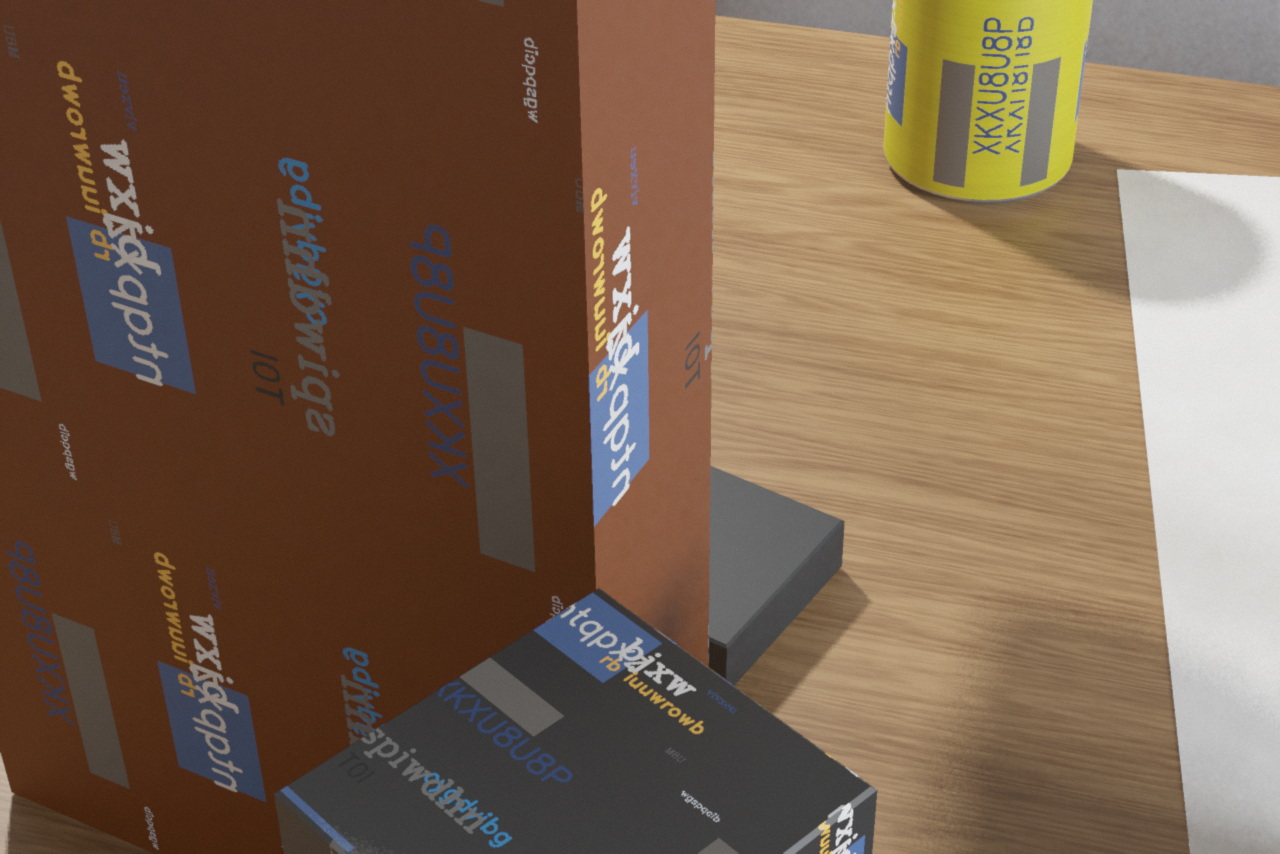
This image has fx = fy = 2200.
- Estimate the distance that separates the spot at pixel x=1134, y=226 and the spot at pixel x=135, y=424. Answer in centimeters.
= 46
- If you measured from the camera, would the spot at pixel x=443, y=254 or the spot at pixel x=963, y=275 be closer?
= spot at pixel x=443, y=254
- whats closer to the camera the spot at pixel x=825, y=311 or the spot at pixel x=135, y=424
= spot at pixel x=135, y=424
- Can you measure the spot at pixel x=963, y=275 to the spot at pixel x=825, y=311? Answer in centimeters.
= 6
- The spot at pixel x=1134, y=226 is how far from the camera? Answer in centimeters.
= 83
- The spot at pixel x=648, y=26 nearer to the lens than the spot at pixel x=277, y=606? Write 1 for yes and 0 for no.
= 1
